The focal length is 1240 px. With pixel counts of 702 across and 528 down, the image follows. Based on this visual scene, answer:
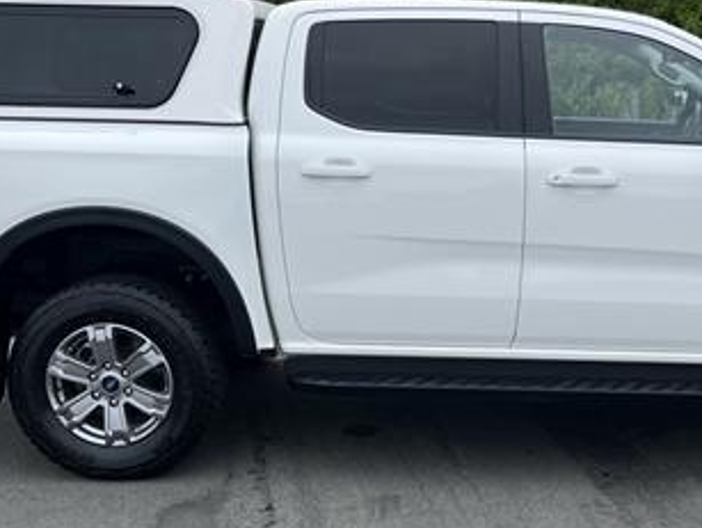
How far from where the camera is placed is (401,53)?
512cm

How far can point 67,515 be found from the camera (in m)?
4.95

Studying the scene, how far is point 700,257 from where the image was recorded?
4824mm

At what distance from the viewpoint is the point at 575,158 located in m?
4.84

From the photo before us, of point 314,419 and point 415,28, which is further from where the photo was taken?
point 314,419

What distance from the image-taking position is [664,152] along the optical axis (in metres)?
4.83

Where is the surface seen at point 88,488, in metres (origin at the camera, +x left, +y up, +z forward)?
(1.07, -0.92, 5.26)

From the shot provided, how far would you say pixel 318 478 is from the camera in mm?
5253

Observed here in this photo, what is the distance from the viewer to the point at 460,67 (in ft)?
16.6

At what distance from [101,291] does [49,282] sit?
492 millimetres

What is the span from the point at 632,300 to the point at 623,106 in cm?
84

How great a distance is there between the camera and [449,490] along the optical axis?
505 centimetres

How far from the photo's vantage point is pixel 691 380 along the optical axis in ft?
16.2

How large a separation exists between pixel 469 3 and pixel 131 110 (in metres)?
1.46

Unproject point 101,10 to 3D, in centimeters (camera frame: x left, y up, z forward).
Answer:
(102, 105, 526)

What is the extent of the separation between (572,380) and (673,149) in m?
1.01

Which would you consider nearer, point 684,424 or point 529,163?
point 529,163

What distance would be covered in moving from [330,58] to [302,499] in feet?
5.89

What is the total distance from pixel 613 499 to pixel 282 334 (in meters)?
1.50

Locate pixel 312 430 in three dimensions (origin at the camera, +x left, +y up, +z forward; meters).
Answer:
(0.18, -0.79, 5.91)
